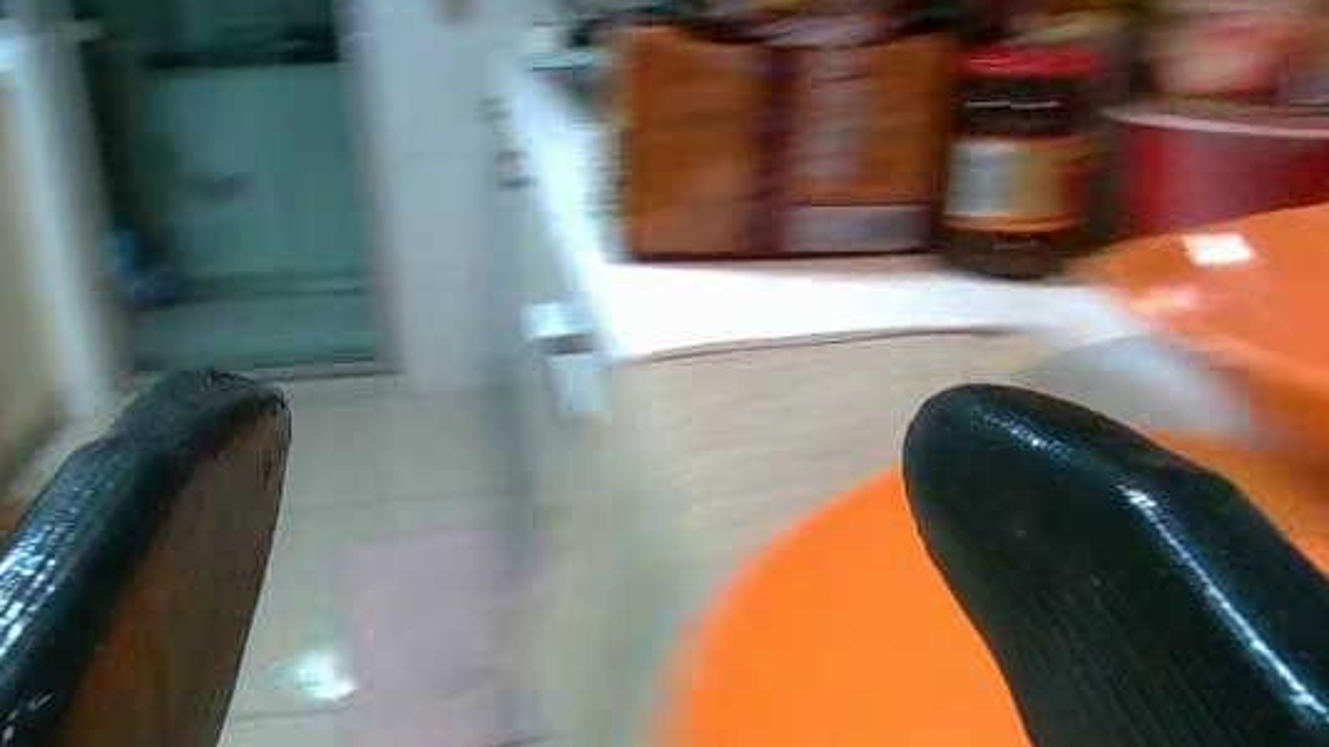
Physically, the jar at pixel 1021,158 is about 0.11m in length.
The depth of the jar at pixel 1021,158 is 0.48m.
